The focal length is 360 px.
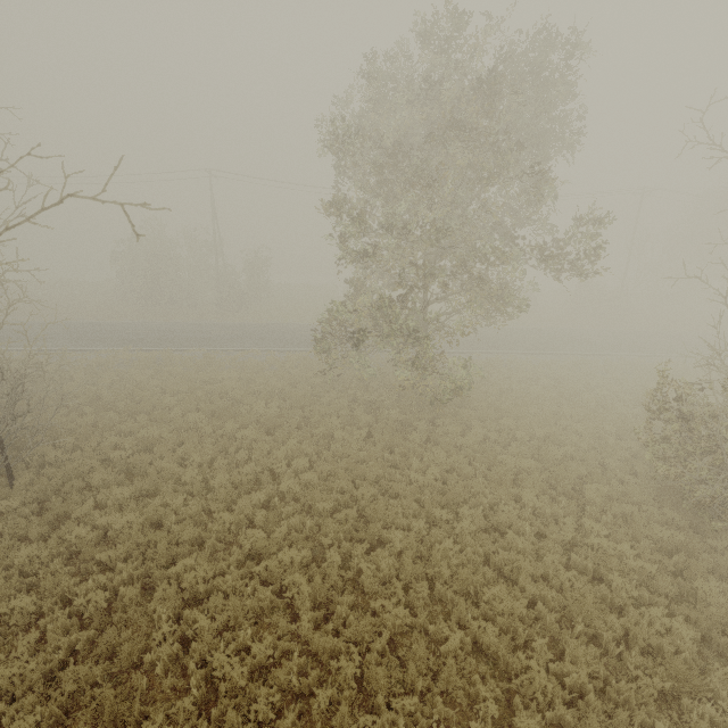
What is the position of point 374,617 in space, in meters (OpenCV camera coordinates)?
(0.22, 5.10, 7.34)

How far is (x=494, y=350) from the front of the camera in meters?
24.2

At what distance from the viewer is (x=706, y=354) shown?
25.0 metres

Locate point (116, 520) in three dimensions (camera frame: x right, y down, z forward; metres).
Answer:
(-6.11, 3.86, 8.99)

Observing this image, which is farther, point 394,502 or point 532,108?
point 532,108

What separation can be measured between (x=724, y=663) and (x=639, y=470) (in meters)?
5.85

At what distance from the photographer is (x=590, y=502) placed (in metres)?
10.3

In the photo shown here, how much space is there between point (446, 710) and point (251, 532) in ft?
16.8

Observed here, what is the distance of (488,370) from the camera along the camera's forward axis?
20312 mm

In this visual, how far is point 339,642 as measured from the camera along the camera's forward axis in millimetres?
6570

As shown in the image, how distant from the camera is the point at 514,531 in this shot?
30.8 feet

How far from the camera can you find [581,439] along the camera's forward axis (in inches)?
526

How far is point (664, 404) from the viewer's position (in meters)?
9.75

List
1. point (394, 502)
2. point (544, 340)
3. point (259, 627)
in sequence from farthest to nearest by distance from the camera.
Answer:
point (544, 340) > point (394, 502) > point (259, 627)

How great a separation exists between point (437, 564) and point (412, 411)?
744 cm

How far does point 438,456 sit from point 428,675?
5.95 m

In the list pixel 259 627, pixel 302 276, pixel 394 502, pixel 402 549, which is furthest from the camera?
pixel 302 276

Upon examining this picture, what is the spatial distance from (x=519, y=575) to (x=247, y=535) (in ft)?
20.6

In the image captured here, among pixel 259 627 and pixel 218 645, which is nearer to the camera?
pixel 218 645

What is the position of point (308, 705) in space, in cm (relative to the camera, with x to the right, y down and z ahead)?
(-90, 556, 592)

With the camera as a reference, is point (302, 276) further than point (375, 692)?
Yes
